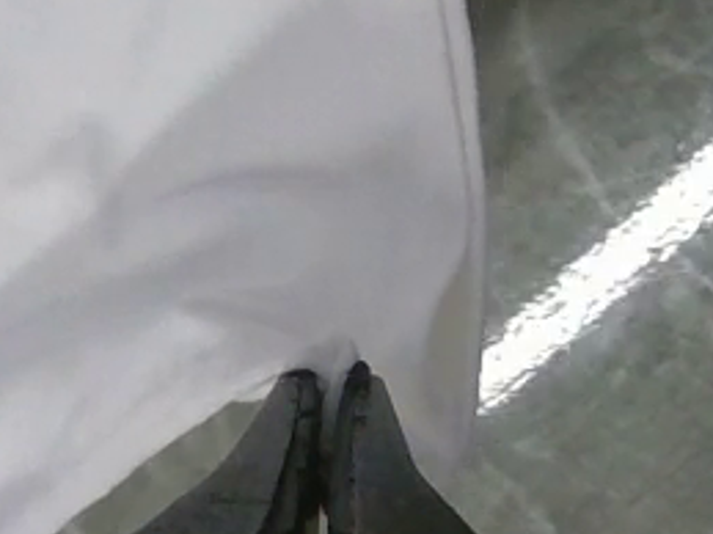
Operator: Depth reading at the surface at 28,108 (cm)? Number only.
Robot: 26.0
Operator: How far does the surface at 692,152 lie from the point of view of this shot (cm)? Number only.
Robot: 21.4
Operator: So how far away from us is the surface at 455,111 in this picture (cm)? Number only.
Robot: 22.6
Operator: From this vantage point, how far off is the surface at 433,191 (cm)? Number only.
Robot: 23.6
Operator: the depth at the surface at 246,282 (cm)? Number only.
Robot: 26.1
